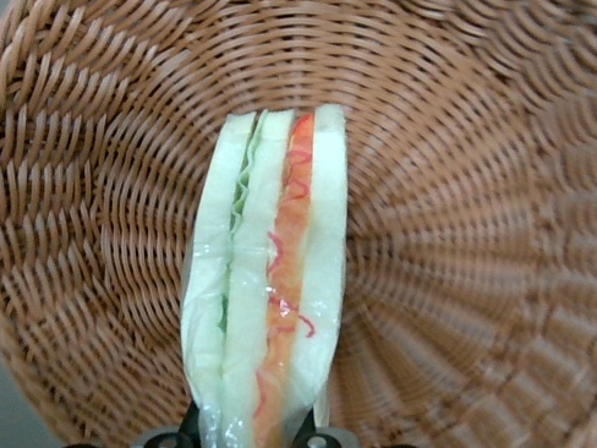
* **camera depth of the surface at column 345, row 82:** 214 mm
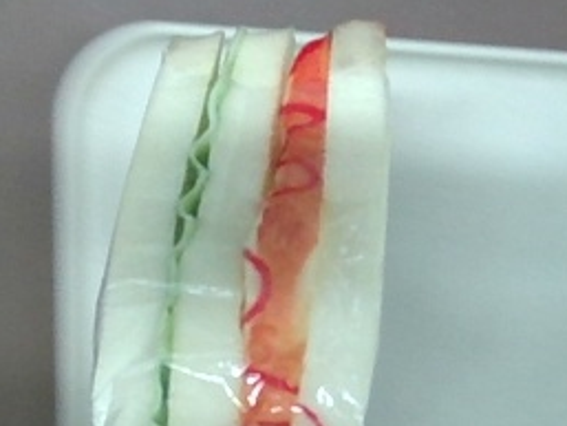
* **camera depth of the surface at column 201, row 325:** 143 mm
